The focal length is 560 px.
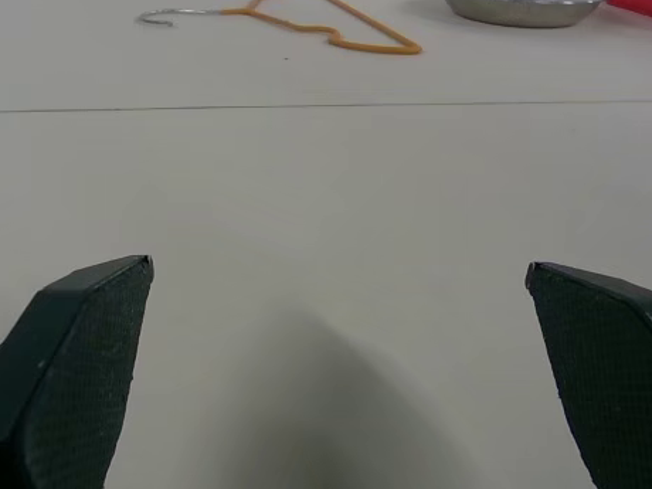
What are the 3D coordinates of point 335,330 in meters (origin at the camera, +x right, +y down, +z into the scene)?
(0.002, 0.022, 0.145)

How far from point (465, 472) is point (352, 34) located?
1.266 feet

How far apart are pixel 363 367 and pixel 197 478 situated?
0.05 m

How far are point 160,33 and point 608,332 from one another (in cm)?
41.7

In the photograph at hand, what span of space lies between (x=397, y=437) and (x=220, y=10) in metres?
0.46

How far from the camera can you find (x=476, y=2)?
481 mm

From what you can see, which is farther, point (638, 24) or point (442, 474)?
point (638, 24)

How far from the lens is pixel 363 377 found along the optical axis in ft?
0.43

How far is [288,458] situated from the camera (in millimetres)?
112

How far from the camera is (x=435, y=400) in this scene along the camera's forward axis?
12.8 cm

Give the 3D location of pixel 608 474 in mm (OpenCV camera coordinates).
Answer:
(38, 31, 77)

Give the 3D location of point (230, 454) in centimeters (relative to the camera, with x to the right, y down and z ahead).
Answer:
(-1.9, 4.2, 11.0)

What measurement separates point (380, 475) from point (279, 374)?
0.107 feet

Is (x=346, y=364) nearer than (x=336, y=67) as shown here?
Yes

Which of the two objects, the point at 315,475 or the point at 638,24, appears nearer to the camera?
the point at 315,475

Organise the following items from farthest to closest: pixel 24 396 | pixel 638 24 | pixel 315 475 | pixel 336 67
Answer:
pixel 638 24 > pixel 336 67 > pixel 315 475 > pixel 24 396

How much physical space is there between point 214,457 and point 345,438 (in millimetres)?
28

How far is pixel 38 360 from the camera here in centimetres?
6.1

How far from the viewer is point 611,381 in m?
0.08

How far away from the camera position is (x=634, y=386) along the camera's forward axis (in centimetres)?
7.3

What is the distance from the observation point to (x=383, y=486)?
0.360ft

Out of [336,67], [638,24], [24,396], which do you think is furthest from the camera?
[638,24]

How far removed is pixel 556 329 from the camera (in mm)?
93
